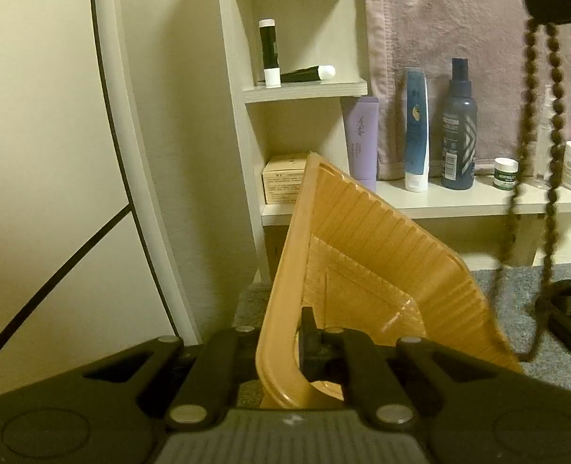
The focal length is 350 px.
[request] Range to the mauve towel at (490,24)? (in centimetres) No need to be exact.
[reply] Close to 31 cm.
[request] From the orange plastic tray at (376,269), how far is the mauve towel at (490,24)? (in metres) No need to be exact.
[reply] My estimate is 0.33 m.
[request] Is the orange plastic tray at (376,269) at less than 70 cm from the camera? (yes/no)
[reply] Yes
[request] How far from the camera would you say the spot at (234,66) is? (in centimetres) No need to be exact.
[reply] The camera is 30 cm from the spot at (234,66).
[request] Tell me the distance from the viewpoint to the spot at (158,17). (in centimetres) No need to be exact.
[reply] The depth is 36 cm.
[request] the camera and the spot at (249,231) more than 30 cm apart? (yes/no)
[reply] Yes
